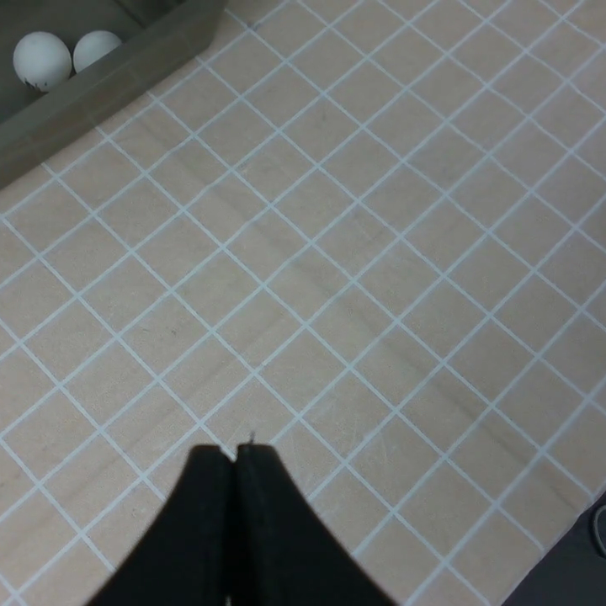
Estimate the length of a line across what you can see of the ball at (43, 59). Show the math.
Real span ≈ 3.9 cm
Edge pixels: (18, 76), (64, 45)
Span in the image = √((64 − 18)² + (76 − 45)²) = 55 px
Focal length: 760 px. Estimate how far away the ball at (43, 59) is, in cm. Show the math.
Distance = focal length × real span ÷ span in the image = 760 × 3.9 ÷ 55 = 53.9 cm
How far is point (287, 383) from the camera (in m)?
0.483
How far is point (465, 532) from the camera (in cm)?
45.4
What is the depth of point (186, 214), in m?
0.525
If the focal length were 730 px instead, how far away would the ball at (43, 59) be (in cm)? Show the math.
Distance = focal length × real span ÷ span in the image = 730 × 3.9 ÷ 55 = 51.8 cm
